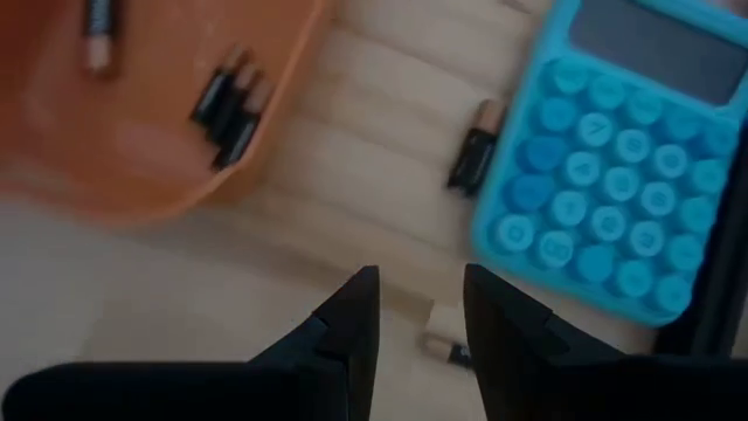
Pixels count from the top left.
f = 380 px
Q: In this photo, which edge of the loose battery seen at (444, 343) faces toward the blue calculator seen at (618, 176): right or left?
A: right
Q: To move the view from the blue calculator seen at (618, 176) over to the loose battery seen at (444, 343), should the frame pan left or right?
A: left
Q: If this photo were turned upside down, which would then appear higher in it: the blue calculator seen at (618, 176) or the loose battery seen at (444, 343)?
A: the loose battery
